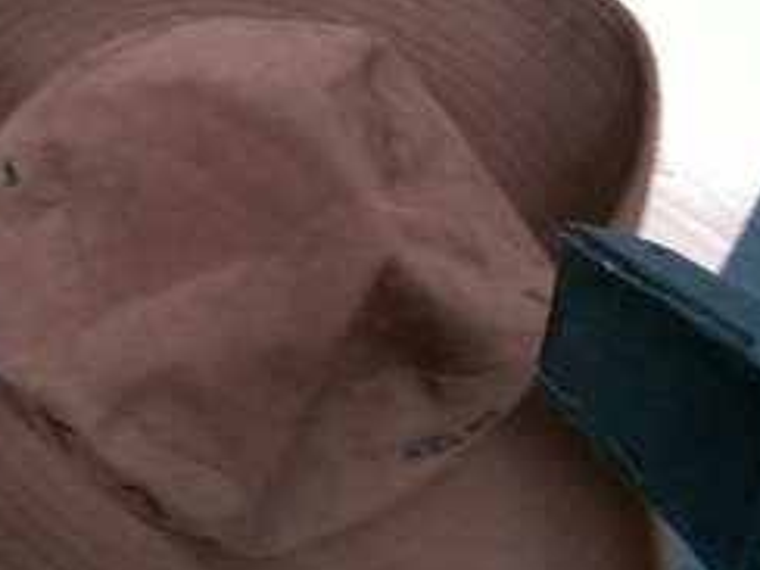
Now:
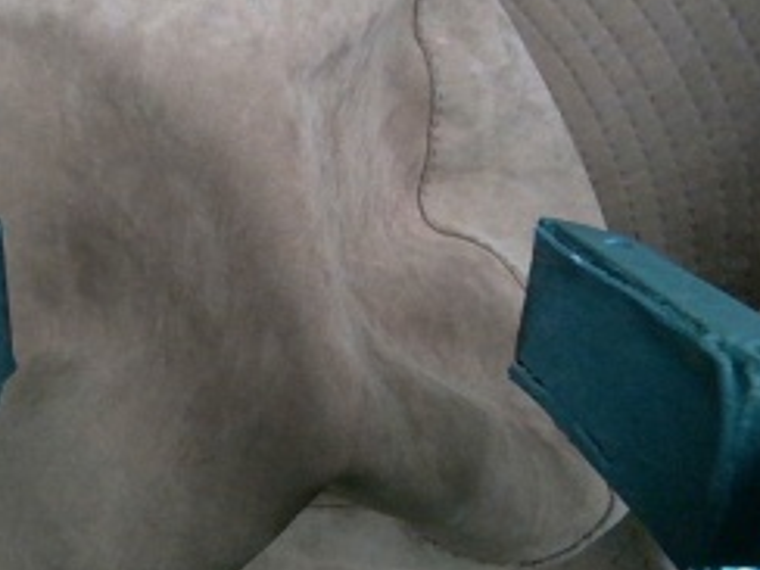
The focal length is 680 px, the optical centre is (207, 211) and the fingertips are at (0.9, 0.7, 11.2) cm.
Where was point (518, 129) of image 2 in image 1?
[442, 148]
